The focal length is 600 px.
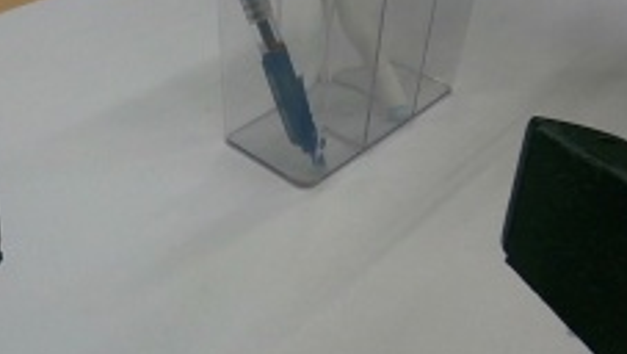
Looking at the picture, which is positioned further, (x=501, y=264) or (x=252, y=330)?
(x=501, y=264)

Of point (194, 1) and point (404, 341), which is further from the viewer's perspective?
point (194, 1)

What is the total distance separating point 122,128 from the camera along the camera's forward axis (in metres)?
0.316

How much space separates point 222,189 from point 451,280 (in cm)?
10.8

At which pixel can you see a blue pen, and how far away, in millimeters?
(263, 45), 256 millimeters

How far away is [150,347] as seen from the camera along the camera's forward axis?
8.37 inches

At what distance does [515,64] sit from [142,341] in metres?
0.280

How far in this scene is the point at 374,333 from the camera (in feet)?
0.742

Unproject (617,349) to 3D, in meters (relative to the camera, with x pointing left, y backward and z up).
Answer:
(-0.039, -0.087, -0.023)

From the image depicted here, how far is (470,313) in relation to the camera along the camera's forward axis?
0.237 m

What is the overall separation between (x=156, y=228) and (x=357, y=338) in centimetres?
9.9

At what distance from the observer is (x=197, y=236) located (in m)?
0.258

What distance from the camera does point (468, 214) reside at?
10.98 inches

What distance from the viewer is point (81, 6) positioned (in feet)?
1.429

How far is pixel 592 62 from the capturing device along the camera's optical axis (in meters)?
0.390

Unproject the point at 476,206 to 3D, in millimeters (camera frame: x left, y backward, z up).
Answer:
(-71, -283, -13)

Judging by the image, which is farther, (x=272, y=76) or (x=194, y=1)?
(x=194, y=1)

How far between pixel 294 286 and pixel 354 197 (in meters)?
0.061
